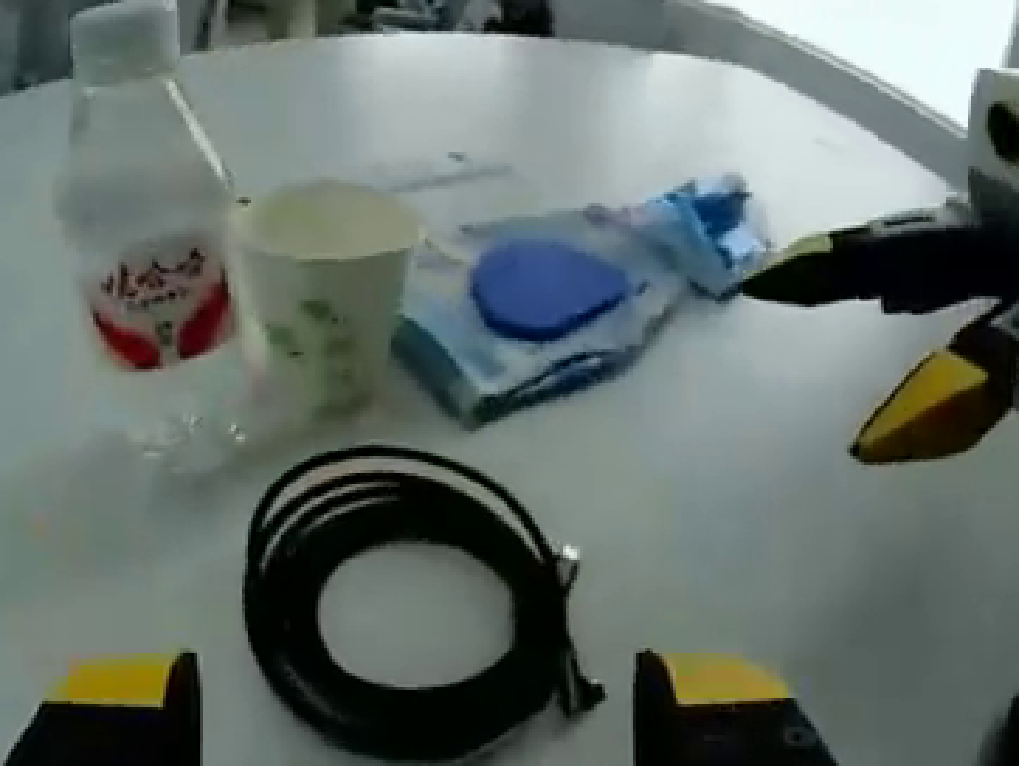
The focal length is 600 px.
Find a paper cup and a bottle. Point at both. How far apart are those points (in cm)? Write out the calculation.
Paper cup: pixel (308, 297), depth: about 23.0 cm
Bottle: pixel (144, 195), depth: about 15.5 cm
Difference in the image plane: about 4.1 cm
Depth difference = 23.0 - 15.5 = 7.5 cm
Total distance = sqrt(difference in the image plane^2 + depth difference^2) = sqrt(4.1^2 + 7.5^2) = 8.5 cm
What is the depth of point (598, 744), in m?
0.17
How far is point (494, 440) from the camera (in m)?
0.27
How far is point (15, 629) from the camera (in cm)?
17.3
